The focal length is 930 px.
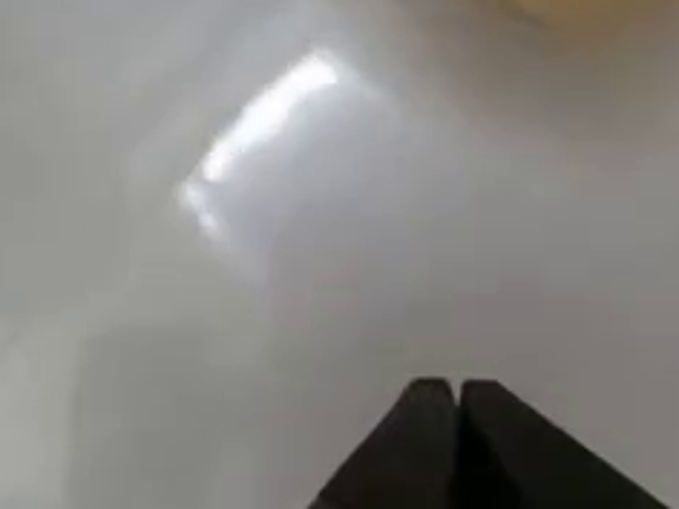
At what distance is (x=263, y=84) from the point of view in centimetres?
15.6

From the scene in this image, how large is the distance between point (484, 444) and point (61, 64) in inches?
4.06

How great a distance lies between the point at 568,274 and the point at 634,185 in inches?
0.75

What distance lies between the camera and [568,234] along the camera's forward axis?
0.513ft

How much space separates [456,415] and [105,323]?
0.077m

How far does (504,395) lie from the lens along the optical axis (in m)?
0.102

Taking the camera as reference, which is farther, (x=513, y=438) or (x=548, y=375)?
(x=548, y=375)

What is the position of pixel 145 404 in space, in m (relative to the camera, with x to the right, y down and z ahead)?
(-0.032, 0.025, 0.153)

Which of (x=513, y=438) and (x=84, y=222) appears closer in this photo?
(x=513, y=438)

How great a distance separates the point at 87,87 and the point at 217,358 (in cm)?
4.9

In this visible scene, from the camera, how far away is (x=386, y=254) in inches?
6.12

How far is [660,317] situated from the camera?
15.6 cm

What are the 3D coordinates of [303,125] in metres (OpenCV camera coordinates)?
(-0.006, -0.022, 0.156)

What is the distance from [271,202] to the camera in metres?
0.155

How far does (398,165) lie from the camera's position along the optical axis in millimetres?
156

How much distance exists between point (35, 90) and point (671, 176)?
0.108 metres

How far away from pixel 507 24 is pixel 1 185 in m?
0.089

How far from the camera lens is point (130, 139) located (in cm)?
15.5

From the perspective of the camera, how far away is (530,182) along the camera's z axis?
157mm

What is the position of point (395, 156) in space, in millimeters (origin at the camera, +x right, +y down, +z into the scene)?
(10, -16, 156)
